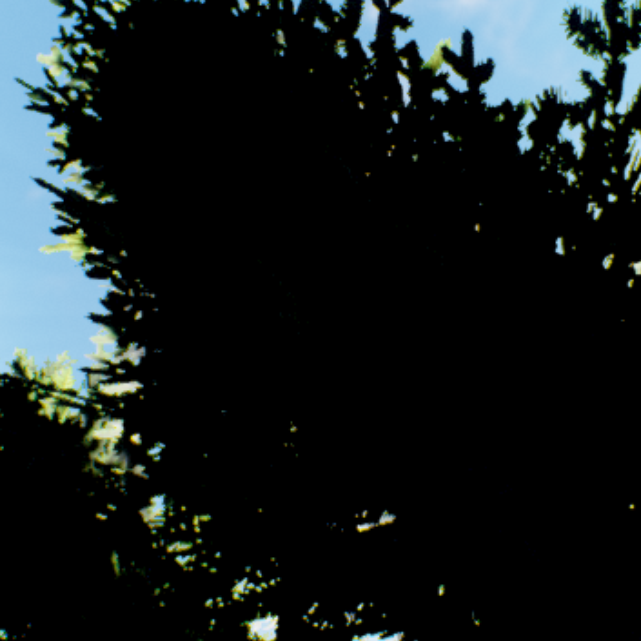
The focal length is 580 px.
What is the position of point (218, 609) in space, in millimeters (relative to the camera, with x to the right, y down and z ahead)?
(-242, 713, 1570)

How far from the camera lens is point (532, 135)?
2.23m

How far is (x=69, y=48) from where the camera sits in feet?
23.5

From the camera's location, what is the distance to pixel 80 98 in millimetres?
5059

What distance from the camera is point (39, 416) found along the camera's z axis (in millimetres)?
9834

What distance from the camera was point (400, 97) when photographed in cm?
451

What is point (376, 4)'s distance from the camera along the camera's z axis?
3.42 meters

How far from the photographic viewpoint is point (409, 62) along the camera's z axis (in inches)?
137

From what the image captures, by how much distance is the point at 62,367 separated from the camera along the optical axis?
470 inches

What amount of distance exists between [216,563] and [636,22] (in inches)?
89.1

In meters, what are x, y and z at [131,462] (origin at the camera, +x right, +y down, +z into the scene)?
(-1.07, 0.80, 3.63)

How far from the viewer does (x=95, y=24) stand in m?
6.93

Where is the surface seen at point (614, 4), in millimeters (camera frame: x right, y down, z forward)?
(1127, -1212, 2010)
